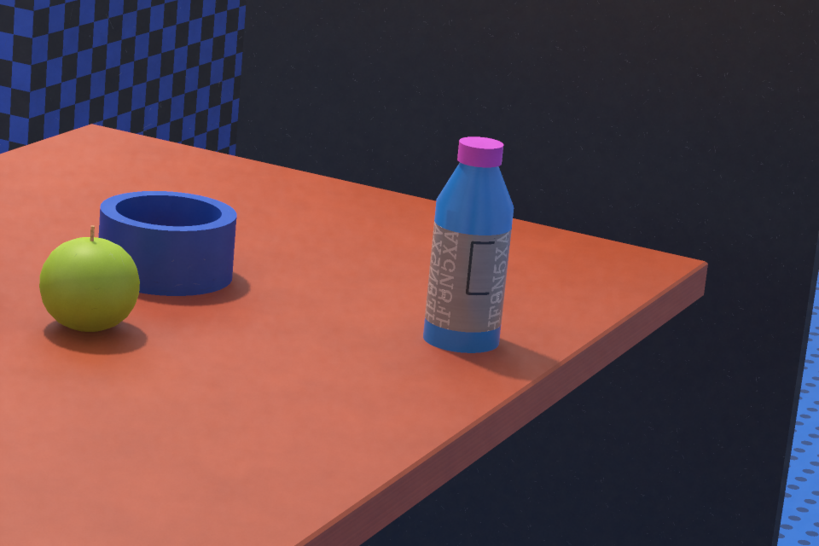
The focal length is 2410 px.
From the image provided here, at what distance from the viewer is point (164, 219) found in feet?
5.785

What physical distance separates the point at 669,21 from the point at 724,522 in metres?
0.472

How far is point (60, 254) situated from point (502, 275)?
0.976 ft

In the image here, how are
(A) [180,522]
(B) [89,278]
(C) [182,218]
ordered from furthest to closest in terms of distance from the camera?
(C) [182,218] → (B) [89,278] → (A) [180,522]

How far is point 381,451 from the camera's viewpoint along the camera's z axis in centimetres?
145.1

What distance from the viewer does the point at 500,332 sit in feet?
5.426

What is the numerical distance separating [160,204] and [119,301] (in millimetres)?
190

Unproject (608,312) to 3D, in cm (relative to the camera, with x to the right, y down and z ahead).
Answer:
(14.5, 2.9, 174.5)

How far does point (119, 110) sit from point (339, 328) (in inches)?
67.18

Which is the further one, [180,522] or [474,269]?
[474,269]

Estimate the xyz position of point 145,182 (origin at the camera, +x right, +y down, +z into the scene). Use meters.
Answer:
(-0.215, -0.073, 1.956)

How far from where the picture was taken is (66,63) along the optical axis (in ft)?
10.379

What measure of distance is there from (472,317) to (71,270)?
27.1 cm

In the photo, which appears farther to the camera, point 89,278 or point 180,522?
point 89,278

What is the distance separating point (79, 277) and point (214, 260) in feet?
0.494

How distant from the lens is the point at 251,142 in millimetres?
2383

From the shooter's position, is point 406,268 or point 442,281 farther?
point 406,268

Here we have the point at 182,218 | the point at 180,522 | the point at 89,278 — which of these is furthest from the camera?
the point at 182,218

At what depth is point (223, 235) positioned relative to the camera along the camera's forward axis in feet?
5.583

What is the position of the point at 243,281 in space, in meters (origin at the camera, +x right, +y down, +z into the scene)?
(-0.120, 0.006, 1.738)

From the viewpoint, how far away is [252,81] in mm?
2365

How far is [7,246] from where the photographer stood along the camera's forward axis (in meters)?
1.763

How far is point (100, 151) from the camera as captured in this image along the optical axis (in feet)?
6.674
